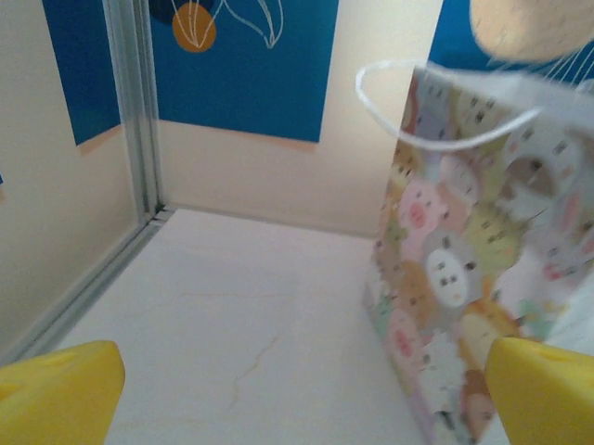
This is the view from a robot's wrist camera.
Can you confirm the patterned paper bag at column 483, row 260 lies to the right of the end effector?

yes

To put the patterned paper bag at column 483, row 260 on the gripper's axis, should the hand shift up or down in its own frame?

down

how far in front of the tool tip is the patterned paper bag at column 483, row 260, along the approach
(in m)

0.139 metres

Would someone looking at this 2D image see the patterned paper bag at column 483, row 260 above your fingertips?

yes

